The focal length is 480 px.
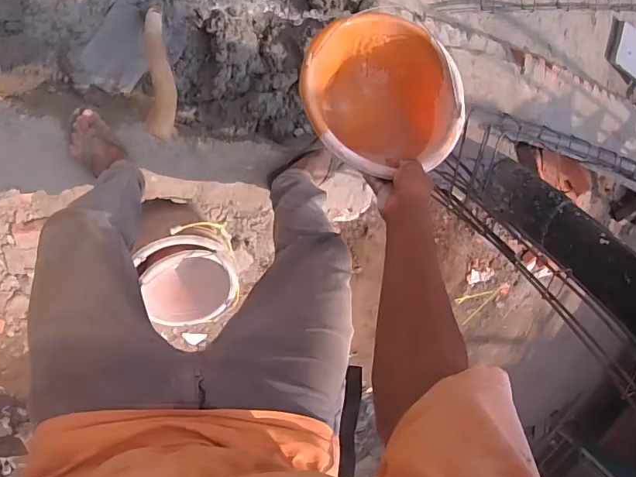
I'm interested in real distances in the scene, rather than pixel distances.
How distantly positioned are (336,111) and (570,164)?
1306 millimetres

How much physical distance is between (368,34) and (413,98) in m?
0.136

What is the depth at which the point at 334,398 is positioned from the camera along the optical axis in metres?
0.570

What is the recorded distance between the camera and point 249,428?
478 mm

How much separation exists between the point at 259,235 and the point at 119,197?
0.647m

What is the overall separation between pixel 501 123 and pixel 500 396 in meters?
1.155

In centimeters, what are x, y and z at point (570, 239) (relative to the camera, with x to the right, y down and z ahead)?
(82.3, 1.2, 135.6)

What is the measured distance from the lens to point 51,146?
0.924m

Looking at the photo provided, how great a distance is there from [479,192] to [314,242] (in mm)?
829

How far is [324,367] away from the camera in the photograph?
57.7 centimetres

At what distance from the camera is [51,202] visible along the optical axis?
3.614ft

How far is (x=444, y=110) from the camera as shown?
703 millimetres

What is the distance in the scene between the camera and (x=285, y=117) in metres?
1.147

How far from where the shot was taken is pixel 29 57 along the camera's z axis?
3.168ft

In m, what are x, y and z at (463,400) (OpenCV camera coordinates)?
(0.115, 0.114, 0.325)

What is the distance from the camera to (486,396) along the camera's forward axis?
32.6 cm

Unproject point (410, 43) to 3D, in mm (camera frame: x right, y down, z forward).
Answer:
(173, -305, 728)

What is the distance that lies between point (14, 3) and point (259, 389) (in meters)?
1.043
